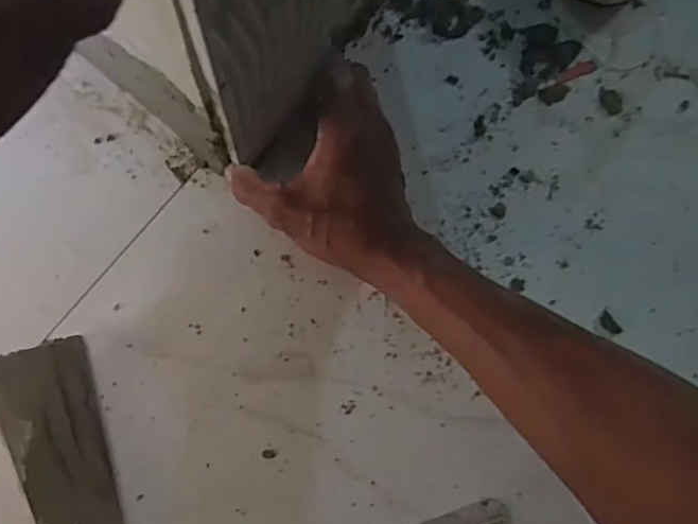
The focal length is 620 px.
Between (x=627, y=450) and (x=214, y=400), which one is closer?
(x=627, y=450)

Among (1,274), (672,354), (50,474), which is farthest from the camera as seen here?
(672,354)

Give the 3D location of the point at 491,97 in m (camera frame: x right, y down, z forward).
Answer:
(0.111, -0.130, 0.516)

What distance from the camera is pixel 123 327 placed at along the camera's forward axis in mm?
468

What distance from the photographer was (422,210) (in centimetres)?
50.2

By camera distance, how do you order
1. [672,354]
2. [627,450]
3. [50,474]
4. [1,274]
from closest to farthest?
[627,450]
[50,474]
[1,274]
[672,354]

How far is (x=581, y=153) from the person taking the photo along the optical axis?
52.1 centimetres

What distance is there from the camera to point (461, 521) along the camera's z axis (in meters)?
0.484

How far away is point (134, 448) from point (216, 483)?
70 mm

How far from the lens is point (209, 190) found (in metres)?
0.482

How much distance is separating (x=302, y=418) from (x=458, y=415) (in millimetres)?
123

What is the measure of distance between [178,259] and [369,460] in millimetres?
218

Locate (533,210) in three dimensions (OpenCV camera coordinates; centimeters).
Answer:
(14.3, -3.9, 51.0)

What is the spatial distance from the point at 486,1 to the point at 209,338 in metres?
0.347

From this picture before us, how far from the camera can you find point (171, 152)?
1.581 feet

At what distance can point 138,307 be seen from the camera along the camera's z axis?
47.0 centimetres

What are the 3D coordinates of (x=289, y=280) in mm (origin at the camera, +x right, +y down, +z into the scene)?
(-49, 15, 484)

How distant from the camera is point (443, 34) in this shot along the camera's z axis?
20.39 inches

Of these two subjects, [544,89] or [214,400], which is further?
[544,89]

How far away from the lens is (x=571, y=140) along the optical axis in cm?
52.0

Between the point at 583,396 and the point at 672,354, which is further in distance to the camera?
the point at 672,354

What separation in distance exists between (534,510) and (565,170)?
271 millimetres

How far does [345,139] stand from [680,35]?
1.023 ft
